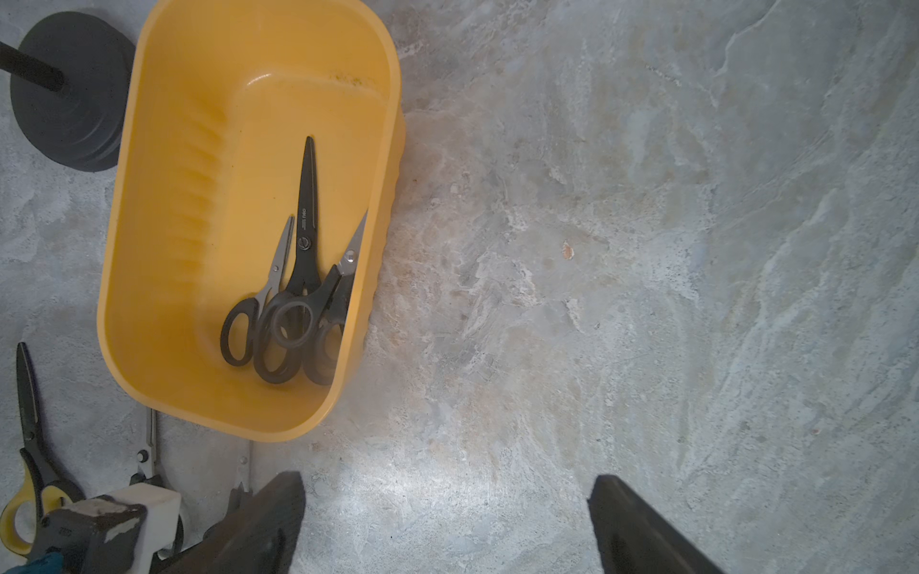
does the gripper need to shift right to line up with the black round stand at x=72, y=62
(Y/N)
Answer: N
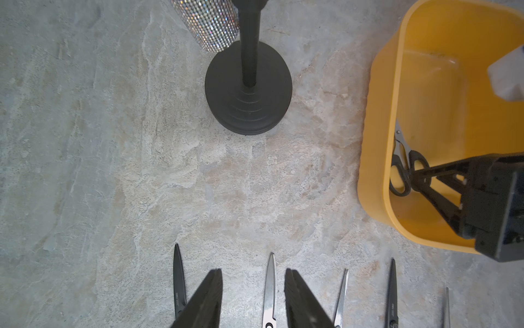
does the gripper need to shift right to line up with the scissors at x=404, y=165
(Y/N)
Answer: Y
